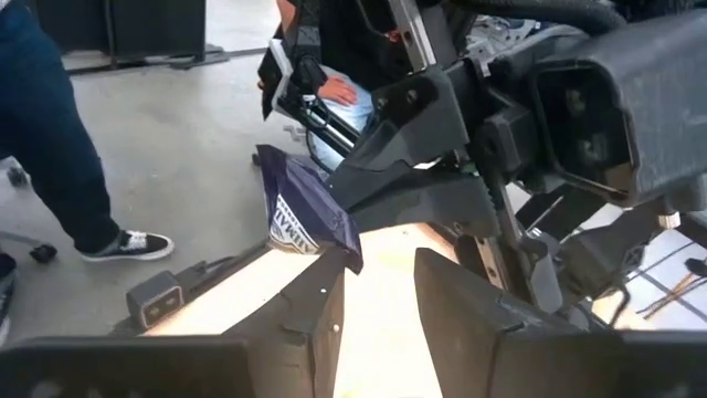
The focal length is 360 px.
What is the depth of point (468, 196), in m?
0.14
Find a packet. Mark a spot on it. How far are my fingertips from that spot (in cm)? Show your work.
Where the fingertips would meet: pixel (385, 263), depth ≈ 10.9 cm
Packet: pixel (304, 216), depth ≈ 12.1 cm
Forward = object depth - fingertip depth = 12.1 - 10.9 = 1.2 cm
Right of the fingertips ≈ -2.6 cm
Down from the fingertips ≈ -1.4 cm
Distance = √(forward² + right² + down²) = √(1.2² + (-2.6)² + (-1.4)²) = 3.2 cm
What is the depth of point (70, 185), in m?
0.87
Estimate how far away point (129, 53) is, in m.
2.04
